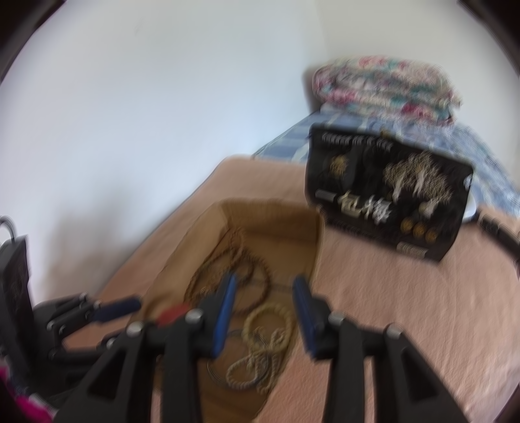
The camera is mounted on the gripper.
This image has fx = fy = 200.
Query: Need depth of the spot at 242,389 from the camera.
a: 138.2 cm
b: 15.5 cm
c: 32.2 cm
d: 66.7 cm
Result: b: 15.5 cm
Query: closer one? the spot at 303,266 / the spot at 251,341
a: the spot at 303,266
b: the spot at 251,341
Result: b: the spot at 251,341
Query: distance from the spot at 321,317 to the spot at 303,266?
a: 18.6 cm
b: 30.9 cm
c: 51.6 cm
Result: a: 18.6 cm
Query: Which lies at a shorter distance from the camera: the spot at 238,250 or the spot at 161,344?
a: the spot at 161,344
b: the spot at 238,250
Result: a: the spot at 161,344
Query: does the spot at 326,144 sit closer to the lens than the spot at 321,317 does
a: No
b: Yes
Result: a: No
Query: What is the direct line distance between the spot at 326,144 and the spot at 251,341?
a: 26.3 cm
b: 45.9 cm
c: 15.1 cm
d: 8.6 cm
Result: a: 26.3 cm
